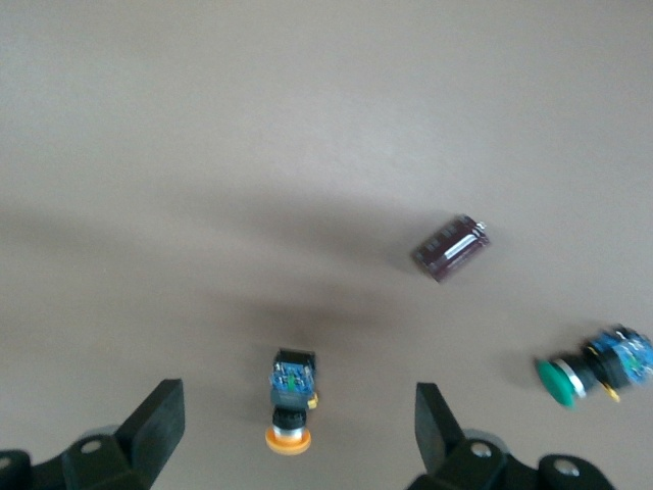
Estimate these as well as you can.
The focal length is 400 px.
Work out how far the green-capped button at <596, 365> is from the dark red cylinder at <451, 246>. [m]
Approximately 0.151 m
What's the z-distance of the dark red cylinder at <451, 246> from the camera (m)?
Approximately 0.299 m
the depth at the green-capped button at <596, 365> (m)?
Approximately 0.308 m
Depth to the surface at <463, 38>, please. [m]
Approximately 0.299 m
